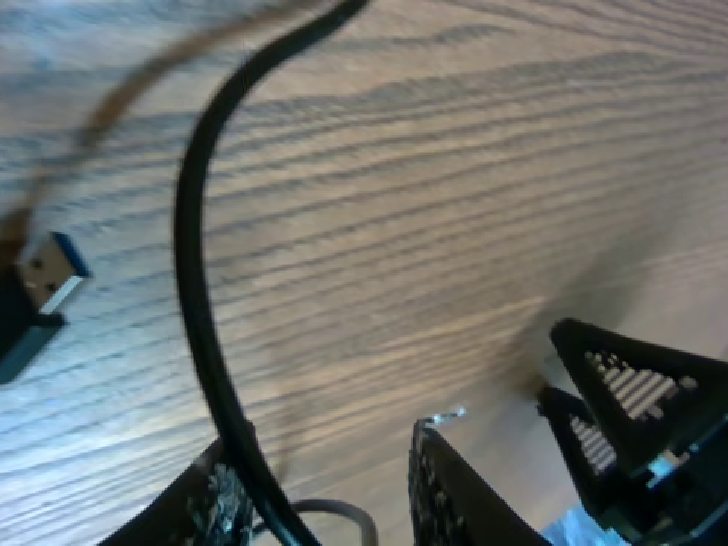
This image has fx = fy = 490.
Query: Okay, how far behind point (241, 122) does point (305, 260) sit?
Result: 0.036 m
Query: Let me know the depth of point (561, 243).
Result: 0.248 m
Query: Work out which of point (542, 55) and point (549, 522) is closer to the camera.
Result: point (542, 55)
